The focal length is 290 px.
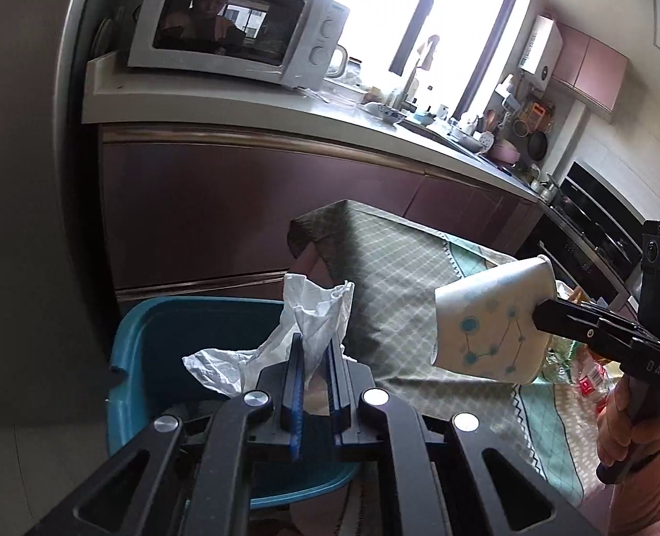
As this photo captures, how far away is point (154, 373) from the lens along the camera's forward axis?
0.248 meters

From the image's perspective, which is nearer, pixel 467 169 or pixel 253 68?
pixel 253 68

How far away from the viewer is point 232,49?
0.443 metres

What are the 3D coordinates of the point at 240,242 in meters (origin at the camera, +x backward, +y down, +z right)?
(-0.568, -0.050, -0.178)

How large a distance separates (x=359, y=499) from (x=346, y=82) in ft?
3.867

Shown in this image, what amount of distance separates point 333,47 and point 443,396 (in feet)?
2.357

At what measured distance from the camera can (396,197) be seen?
2.410 ft

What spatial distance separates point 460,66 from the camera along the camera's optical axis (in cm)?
138.2

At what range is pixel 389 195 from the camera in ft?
2.336

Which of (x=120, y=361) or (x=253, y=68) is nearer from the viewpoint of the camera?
(x=120, y=361)

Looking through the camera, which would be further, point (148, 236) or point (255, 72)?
point (255, 72)

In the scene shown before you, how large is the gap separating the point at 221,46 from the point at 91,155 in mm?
332

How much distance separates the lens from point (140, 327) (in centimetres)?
22.1

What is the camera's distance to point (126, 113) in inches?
11.02

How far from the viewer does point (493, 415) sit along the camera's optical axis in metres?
0.217

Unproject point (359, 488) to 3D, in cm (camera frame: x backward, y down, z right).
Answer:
(-17.5, 16.5, 2.5)

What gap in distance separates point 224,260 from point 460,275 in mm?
443
